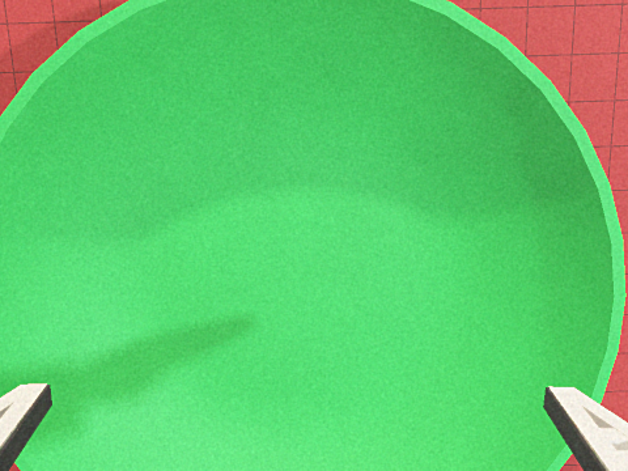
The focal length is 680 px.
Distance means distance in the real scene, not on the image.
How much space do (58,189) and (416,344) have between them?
114 millimetres

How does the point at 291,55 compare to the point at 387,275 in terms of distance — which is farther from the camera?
the point at 387,275

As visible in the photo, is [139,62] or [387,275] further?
[387,275]

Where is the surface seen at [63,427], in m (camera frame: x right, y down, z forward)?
(-0.071, 0.055, 0.192)

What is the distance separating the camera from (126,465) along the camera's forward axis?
200 millimetres

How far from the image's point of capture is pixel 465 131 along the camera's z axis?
0.596ft

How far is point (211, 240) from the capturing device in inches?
7.84

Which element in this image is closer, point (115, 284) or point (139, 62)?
point (139, 62)

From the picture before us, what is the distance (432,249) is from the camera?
7.90 inches

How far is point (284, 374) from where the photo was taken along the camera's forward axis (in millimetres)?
210

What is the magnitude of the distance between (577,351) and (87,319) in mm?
139

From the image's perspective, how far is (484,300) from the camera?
0.200 m

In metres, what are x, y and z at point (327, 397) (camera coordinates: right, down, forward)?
(0.004, 0.051, 0.212)

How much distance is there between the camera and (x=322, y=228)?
0.199m

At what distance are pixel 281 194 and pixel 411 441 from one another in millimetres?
86

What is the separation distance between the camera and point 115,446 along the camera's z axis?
0.655ft

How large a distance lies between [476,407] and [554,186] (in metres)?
0.071
